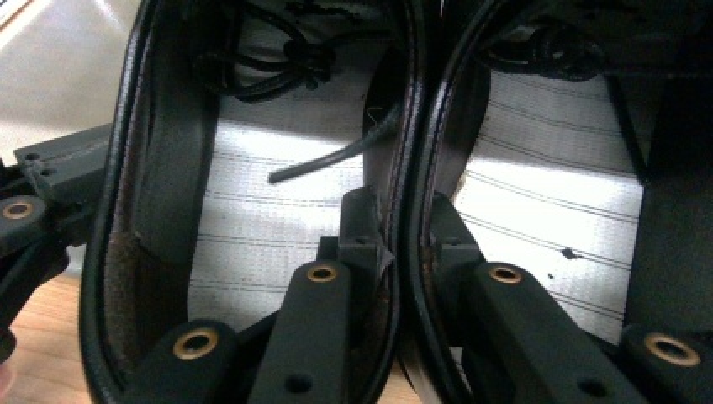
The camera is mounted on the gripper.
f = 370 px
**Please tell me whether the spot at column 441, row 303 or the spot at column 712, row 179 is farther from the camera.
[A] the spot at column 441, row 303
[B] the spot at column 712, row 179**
B

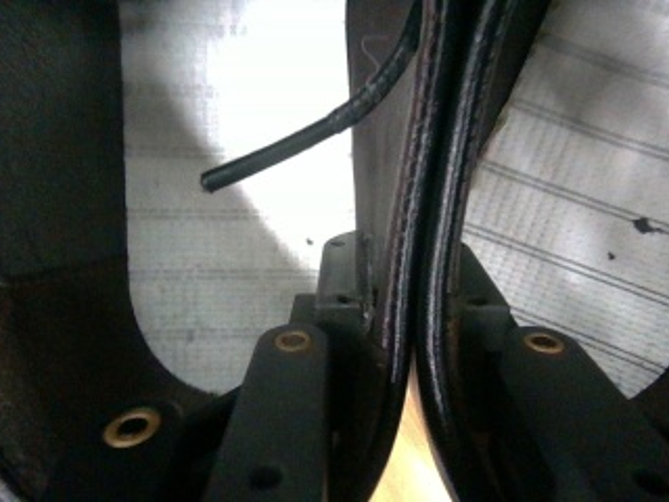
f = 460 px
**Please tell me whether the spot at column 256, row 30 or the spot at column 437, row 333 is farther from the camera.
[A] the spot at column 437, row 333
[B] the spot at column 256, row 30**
B

